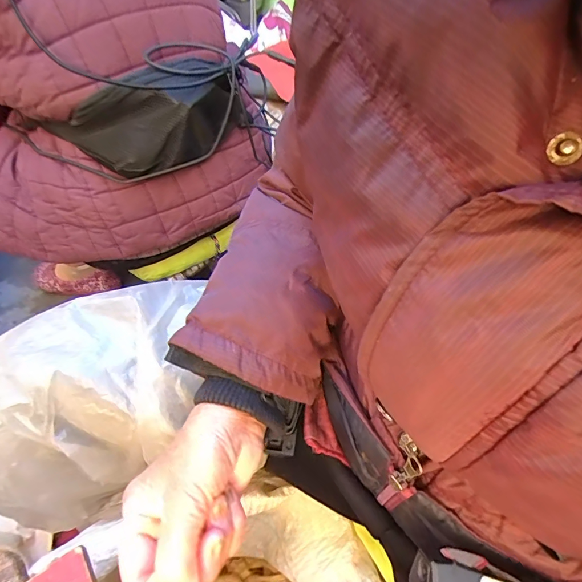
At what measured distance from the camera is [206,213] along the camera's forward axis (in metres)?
0.679

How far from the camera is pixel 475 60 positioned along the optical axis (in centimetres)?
10.4

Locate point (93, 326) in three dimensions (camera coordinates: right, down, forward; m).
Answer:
(-0.170, 0.031, 0.333)

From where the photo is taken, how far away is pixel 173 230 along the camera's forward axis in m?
0.655

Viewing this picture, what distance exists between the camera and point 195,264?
761mm

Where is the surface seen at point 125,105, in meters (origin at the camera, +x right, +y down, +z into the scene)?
(-0.223, -0.250, 0.519)

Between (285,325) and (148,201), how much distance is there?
445mm

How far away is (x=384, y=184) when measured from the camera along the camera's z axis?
0.425 ft

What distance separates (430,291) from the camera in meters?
0.124

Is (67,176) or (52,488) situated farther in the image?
(67,176)

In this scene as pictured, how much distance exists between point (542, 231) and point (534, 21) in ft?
0.179

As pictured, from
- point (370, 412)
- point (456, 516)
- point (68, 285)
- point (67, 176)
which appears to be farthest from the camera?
point (68, 285)

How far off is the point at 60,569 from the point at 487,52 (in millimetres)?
334

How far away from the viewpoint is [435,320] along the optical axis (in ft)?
0.407

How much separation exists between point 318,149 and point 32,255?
0.652 m

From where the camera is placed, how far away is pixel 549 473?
11.3cm

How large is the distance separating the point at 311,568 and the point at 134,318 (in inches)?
10.86

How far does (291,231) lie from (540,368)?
20.3cm

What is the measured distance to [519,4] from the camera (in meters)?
0.101

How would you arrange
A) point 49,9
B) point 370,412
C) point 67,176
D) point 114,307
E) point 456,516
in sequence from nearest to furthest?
point 456,516 < point 370,412 < point 114,307 < point 49,9 < point 67,176

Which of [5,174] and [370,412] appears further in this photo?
[5,174]

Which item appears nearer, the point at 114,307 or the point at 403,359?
the point at 403,359

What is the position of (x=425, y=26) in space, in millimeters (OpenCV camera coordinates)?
(38, -74, 108)
